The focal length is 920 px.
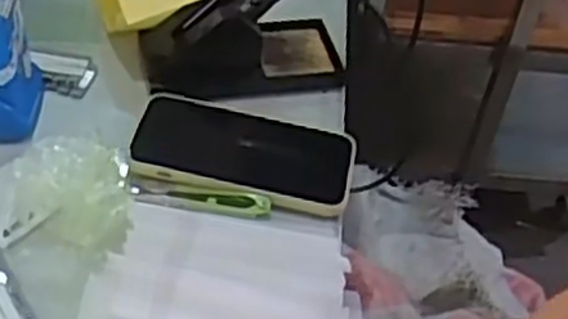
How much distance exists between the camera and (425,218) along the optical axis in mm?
1284

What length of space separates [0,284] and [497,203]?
136.4 cm

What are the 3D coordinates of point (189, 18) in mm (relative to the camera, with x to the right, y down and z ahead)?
(-75, -113, 731)

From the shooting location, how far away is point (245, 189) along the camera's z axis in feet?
2.177

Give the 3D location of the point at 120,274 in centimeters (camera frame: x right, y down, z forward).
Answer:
(-10.0, 7.1, 56.8)

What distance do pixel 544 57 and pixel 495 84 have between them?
92 mm

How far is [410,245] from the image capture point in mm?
1237

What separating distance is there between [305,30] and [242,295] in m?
0.305

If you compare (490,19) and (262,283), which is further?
(490,19)

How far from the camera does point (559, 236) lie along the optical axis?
185.6cm

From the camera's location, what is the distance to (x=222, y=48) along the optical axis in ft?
2.449

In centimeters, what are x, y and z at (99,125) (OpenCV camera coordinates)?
(-14.4, -2.6, 71.3)

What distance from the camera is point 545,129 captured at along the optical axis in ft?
5.668

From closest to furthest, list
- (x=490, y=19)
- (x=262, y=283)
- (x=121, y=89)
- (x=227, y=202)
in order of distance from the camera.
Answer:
(x=262, y=283) → (x=227, y=202) → (x=121, y=89) → (x=490, y=19)

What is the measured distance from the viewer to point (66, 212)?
0.625 metres

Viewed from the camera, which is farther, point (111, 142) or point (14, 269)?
point (111, 142)

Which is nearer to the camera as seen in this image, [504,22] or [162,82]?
[162,82]

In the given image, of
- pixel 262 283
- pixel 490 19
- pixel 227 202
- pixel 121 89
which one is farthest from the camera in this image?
pixel 490 19

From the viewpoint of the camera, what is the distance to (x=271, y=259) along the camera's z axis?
1.941ft

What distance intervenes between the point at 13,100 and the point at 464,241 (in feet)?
2.436

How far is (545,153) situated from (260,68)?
1135mm

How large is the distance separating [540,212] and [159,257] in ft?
4.562

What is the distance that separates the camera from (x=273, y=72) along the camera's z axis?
76.7cm
